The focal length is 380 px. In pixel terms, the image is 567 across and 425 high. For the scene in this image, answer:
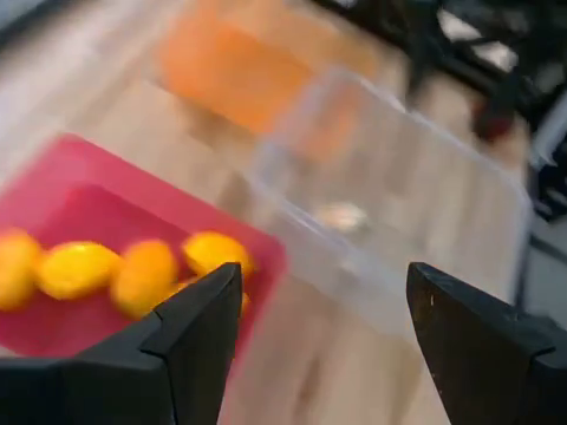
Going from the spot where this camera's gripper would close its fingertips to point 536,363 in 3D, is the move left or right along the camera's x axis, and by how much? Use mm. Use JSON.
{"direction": "right", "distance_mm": 25}

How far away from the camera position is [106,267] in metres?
0.356

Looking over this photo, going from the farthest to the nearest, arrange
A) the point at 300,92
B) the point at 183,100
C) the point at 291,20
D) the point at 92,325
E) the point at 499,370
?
the point at 291,20 → the point at 300,92 → the point at 183,100 → the point at 92,325 → the point at 499,370

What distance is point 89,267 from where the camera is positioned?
0.347 metres

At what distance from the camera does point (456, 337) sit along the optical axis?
0.259 ft

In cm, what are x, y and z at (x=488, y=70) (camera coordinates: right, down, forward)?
(37.9, -26.3, 69.3)

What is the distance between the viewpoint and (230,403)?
369 millimetres

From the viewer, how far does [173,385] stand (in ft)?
0.201

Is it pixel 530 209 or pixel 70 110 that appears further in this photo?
pixel 530 209

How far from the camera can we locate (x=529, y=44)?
236mm

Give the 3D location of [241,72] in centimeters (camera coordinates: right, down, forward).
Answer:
(-6.0, -20.3, 55.9)

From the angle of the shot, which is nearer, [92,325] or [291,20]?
[92,325]

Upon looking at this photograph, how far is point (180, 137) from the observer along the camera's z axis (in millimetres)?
485

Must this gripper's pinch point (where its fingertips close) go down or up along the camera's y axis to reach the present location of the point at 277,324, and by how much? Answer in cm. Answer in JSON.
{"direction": "down", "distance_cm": 10.1}

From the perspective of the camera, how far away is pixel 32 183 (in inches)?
14.33

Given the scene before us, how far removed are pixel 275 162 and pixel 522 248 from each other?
38.6 centimetres

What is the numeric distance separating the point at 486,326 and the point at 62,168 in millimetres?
423

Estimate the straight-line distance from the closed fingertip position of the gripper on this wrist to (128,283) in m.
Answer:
0.281

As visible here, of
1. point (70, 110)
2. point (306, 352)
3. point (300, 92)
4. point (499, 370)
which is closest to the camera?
point (499, 370)

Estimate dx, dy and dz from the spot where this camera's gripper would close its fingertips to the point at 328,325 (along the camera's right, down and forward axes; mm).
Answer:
(38, 107, 319)

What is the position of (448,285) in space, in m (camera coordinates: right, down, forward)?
(0.038, 0.017, 0.087)

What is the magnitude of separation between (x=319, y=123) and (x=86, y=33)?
337mm

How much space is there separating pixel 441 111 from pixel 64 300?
1.975 feet

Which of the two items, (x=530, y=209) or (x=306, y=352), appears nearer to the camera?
(x=306, y=352)

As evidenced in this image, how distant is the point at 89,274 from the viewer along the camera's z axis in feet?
1.130

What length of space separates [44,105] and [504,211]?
64.4 centimetres

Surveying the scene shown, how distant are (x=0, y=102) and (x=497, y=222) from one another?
0.670 metres
